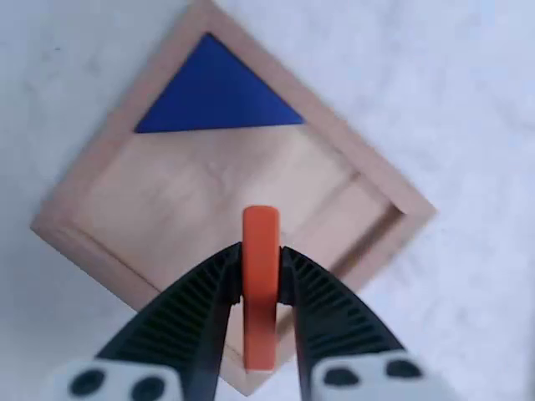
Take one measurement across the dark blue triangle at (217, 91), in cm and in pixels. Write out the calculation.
Physical size ~ 3.4 cm
Endpoints: (214, 37), (219, 128)
Apparent size = sqrt((219 - 214)**2 + (128 - 37)**2) = 91 px
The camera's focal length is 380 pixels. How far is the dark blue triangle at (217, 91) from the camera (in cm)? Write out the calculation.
Depth = focal length * physical size / apparent size = 380 * 3.4 / 91 = 14.2 cm
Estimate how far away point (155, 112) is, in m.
0.150
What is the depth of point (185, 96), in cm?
14.9
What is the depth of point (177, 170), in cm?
15.7
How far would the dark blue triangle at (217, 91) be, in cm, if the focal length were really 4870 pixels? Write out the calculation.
Depth = focal length * physical size / apparent size = 4870 * 3.4 / 91 = 182.0 cm
